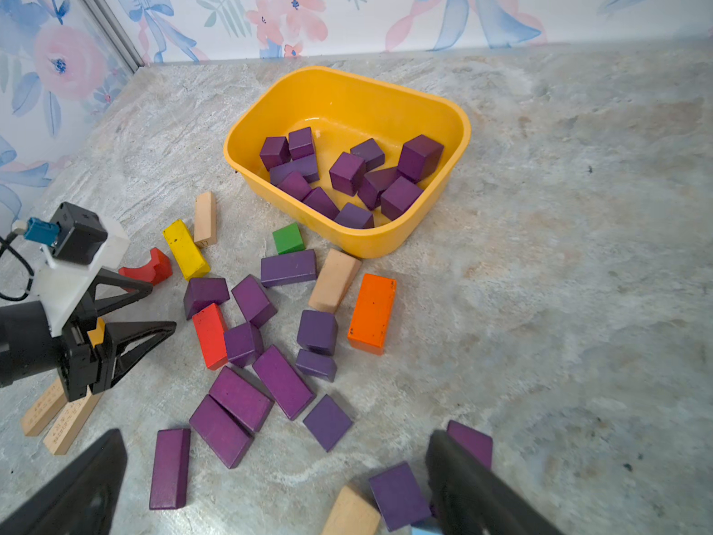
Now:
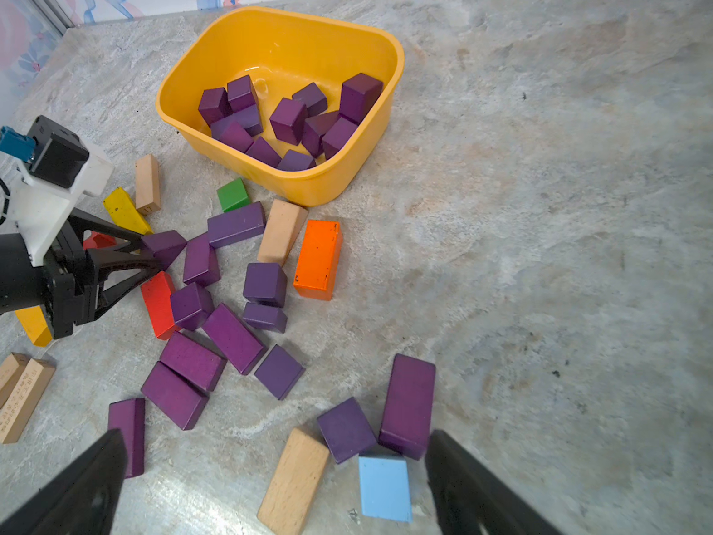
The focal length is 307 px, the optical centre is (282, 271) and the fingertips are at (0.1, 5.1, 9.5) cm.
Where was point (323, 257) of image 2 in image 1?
[379, 313]
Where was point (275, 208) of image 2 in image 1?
[330, 257]
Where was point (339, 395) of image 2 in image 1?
[388, 455]
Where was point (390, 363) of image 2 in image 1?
[443, 429]
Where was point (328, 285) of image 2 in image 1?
[383, 342]
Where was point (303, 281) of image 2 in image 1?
[358, 335]
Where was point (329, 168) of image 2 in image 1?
[389, 230]
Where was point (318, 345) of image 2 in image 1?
[367, 399]
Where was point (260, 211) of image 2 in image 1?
[313, 258]
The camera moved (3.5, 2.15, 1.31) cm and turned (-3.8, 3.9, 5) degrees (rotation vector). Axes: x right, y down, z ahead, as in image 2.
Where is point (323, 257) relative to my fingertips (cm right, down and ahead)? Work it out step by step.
Same point in image 1: (379, 313)
Lens distortion: small
Without the rotation = (379, 313) rotated by (3.8, -3.9, -5) degrees = (358, 284)
Disparity in x = 358 − 323 = 35 px
Pixels from centre = 358 − 282 = 76 px
Depth = (focal length × move right − pixels from centre × move ahead) ÷ disparity = (307 × 3.5 − 76 × 1.31) ÷ 35 = (1074.5 − 99.56) ÷ 35 = 974.94 ÷ 35 = 27.9 cm
Right of the camera = (x − centre x) × depth ÷ focal length = (323 − 282) × 27.9 ÷ 307 = 3.7 cm
Down from the camera = (y − centre y) × depth ÷ focal length = (257 − 271) × 27.9 ÷ 307 = -1.3 cm
Offset = (right, down, depth) − fingertips = (3.7, -1.3, 27.9) − (0.1, 5.1, 9.5) = (3.6, -6.4, 18.4) cm
Is that point where the fingertips would close? no
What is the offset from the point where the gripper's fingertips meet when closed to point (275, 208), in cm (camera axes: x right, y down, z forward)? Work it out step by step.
Same point in image 1: (330, 257)
Lens distortion: small
Without the rotation = (330, 257) rotated by (3.8, -3.9, -5) degrees = (307, 233)
Disparity in x = 307 − 275 = 32 px
Pixels from centre = 307 − 282 = 25 px
Depth = (focal length × move right − pixels from centre × move ahead) ÷ disparity = (307 × 3.5 − 25 × 1.31) ÷ 32 = (1074.5 − 32.75) ÷ 32 = 1041.75 ÷ 32 = 32.6 cm
Right of the camera ≈ -0.8 cm
Down from the camera ≈ -6.2 cm
Offset = (right, down, depth) − fingertips = (-0.8, -6.2, 32.6) − (0.1, 5.1, 9.5) = (-0.9, -11.3, 23.1) cm
Is that point where the fingertips would close? no
